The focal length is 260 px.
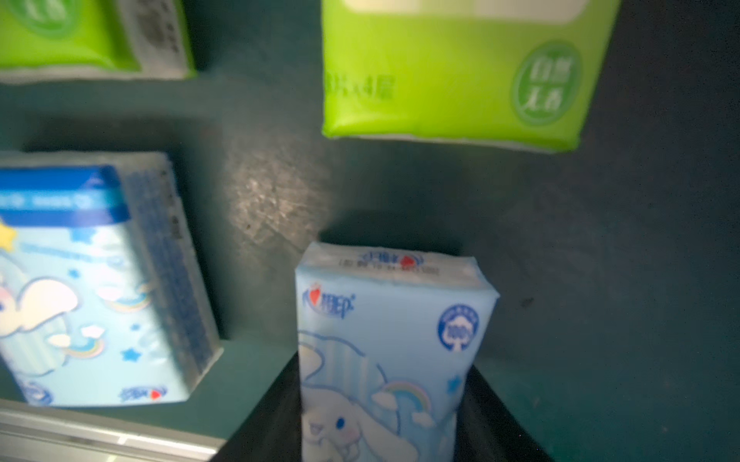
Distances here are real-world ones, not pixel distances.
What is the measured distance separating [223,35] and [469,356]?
0.337ft

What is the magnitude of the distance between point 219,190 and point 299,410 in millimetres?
68

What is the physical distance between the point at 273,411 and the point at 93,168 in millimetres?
69

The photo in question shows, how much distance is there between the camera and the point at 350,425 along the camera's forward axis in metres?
0.07

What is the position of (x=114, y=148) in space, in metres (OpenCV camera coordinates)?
(-0.079, -0.022, 0.080)

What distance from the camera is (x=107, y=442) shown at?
0.418ft

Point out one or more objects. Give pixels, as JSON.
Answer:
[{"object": "blue pack", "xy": [392, 312]}]

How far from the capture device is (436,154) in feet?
0.26

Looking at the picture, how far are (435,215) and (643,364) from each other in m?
0.11

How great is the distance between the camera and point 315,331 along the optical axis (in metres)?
0.07

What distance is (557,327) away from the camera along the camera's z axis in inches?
3.91

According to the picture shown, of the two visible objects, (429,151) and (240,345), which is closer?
(429,151)

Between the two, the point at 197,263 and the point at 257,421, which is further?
the point at 197,263

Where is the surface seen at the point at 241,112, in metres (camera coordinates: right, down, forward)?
(-0.037, -0.031, 0.076)

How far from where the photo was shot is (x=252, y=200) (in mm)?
85

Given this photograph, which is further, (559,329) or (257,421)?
(559,329)

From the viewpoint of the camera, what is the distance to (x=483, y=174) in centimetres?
8.1

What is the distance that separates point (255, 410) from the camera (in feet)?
0.21
